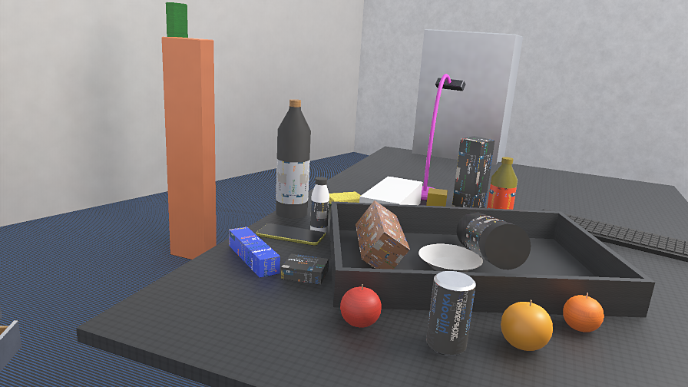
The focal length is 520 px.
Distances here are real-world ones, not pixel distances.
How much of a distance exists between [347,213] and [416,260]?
23.3 cm

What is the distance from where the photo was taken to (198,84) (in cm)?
256.1

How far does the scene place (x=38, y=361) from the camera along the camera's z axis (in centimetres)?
195.1

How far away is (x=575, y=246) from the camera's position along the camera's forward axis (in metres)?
1.25

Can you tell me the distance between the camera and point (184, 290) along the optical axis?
988mm

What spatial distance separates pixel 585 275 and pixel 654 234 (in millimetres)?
394

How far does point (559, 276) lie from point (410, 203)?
56.1 cm

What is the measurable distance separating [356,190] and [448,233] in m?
0.42

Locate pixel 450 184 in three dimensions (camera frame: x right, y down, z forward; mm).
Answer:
(373, -31, 1825)

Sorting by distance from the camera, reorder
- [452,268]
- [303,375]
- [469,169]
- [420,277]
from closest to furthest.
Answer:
[303,375] < [420,277] < [452,268] < [469,169]

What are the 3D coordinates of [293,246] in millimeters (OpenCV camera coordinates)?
(-118, 125, 1218)

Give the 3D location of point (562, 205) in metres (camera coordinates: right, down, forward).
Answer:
(0.700, 0.038, 1.668)

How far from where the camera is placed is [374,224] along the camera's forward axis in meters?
1.14

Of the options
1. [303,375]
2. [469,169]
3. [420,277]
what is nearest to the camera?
[303,375]

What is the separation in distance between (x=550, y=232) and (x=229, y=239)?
32.13 inches

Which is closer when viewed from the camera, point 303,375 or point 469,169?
point 303,375

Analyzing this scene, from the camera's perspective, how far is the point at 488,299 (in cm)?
97.0

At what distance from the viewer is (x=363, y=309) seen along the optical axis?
2.849ft

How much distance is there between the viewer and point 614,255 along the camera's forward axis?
1089mm

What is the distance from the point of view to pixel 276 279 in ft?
3.46

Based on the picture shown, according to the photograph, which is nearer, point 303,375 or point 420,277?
point 303,375

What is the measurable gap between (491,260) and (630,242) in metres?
0.58
